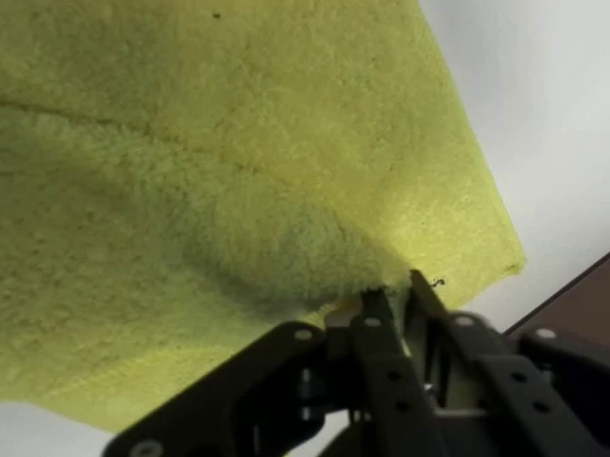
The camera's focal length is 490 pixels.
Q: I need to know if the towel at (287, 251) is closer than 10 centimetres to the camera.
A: No.
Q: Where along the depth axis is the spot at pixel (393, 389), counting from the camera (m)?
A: Maybe 0.093 metres.
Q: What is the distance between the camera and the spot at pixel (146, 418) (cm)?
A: The depth is 9.1 centimetres.
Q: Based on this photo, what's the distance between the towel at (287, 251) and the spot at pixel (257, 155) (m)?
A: They're about 0.031 metres apart.
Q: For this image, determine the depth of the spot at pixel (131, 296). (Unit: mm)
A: Estimated at 147 millimetres.
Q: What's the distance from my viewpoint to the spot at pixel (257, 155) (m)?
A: Its depth is about 0.150 metres.
